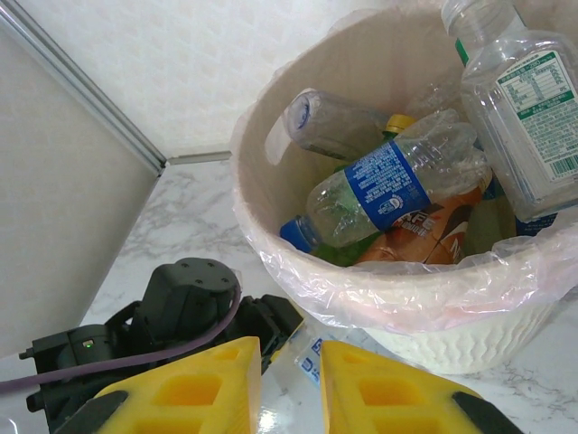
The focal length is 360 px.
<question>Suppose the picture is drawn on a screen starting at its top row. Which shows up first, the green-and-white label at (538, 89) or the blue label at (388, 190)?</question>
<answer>the green-and-white label</answer>
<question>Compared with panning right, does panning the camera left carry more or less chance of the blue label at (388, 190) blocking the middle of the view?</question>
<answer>less</answer>
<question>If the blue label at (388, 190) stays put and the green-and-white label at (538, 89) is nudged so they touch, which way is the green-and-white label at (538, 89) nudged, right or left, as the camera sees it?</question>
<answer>left</answer>
